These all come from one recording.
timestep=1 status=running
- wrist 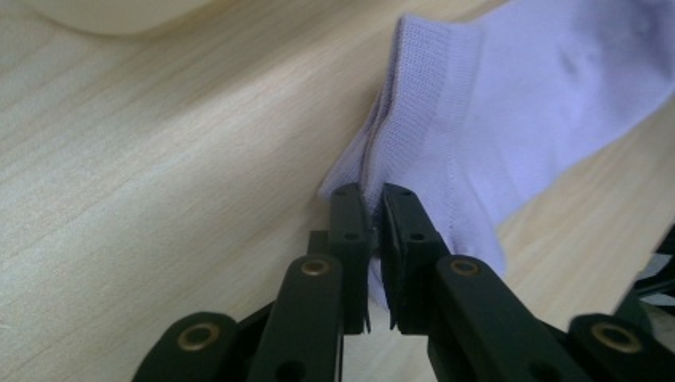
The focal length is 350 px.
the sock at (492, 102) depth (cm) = 14
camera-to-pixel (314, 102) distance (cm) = 12
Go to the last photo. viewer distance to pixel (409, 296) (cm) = 8
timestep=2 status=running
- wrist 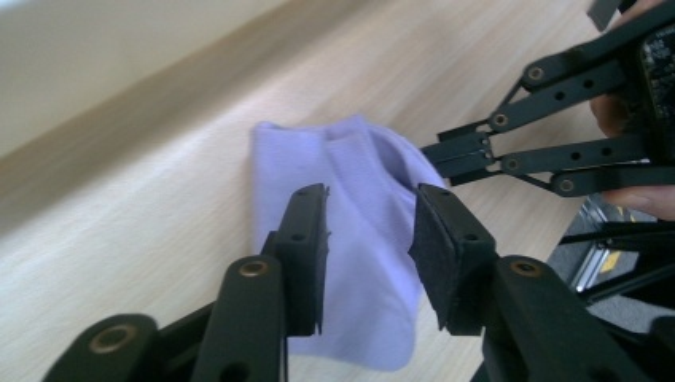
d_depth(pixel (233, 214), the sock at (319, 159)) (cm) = 2
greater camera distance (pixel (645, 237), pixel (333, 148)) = pixel (645, 237)
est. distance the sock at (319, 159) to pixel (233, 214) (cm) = 5
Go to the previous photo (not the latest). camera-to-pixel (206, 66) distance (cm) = 11
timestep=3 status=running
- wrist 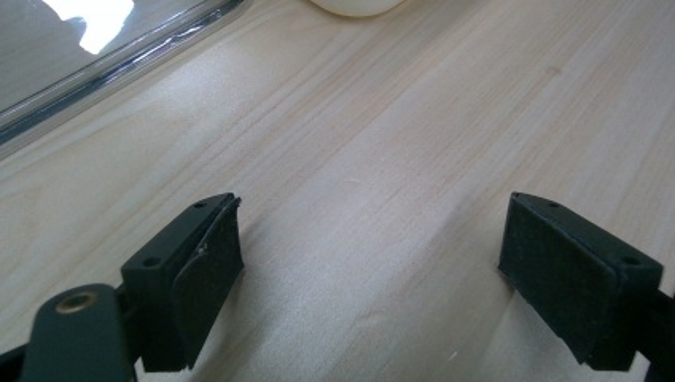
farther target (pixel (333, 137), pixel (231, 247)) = pixel (333, 137)
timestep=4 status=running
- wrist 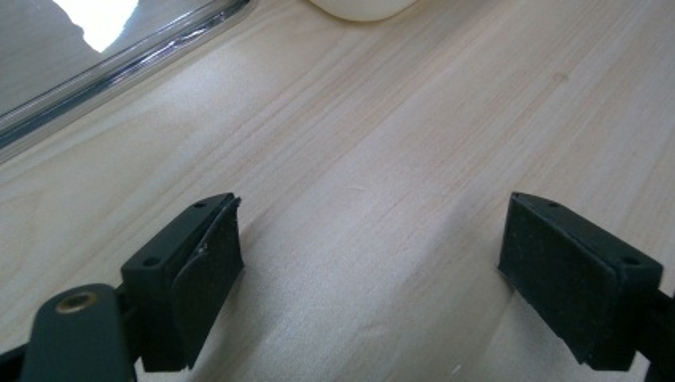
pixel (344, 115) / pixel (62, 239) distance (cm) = 10
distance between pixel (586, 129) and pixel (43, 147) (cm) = 20
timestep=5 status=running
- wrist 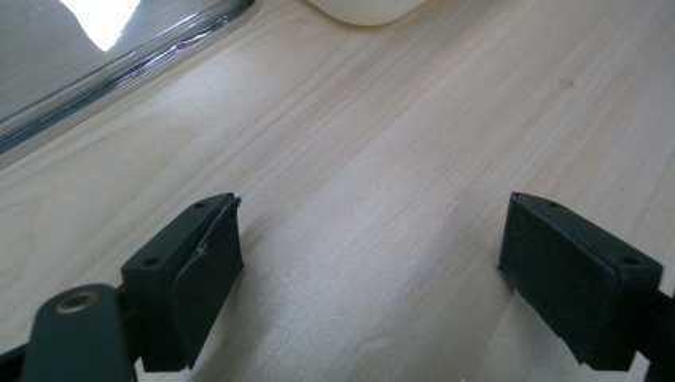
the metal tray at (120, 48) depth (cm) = 15
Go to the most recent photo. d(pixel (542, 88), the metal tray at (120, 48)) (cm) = 18
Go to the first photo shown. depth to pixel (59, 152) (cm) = 10
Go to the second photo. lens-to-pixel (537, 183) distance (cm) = 16
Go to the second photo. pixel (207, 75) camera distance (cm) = 15
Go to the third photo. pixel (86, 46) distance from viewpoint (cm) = 15
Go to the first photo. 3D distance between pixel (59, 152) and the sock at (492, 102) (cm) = 15
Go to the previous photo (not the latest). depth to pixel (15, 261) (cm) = 10
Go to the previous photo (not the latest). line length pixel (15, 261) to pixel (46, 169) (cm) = 3
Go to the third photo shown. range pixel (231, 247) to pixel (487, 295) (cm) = 7
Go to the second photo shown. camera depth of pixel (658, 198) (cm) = 13
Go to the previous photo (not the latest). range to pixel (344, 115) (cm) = 13
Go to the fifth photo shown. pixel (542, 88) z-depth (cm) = 14
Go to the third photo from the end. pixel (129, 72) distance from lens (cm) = 14
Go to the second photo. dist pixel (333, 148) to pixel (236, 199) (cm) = 5
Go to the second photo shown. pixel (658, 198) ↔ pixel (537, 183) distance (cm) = 4
